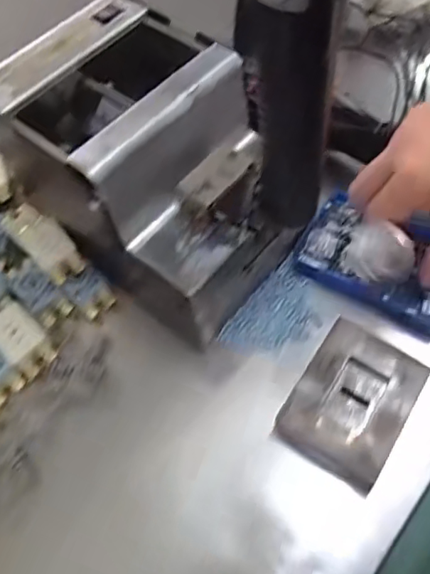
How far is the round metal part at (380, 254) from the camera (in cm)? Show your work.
Edges: (345, 251), (415, 252)
Physical span ≈ 3.1 cm
Apparent span = sqrt((415 - 345)^2 + (252 - 251)^2) = 70 px
Focal length ≈ 570 px
Depth = focal length * physical span / apparent span = 570 * 3.1 / 70 = 25.2 cm
